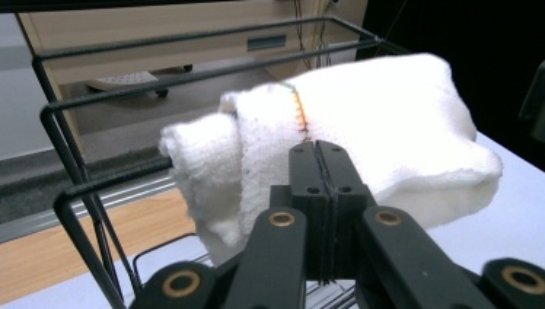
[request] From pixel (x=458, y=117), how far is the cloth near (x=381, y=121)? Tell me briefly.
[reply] The 3D distance between pixel (x=458, y=117) and the cloth near (x=381, y=121) comes to 4.4 cm.
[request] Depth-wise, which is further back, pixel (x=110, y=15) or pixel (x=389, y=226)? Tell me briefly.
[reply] Of pixel (x=110, y=15) and pixel (x=389, y=226), the camera is farther from pixel (x=110, y=15).
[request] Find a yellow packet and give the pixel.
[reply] I can't find the yellow packet in this picture.
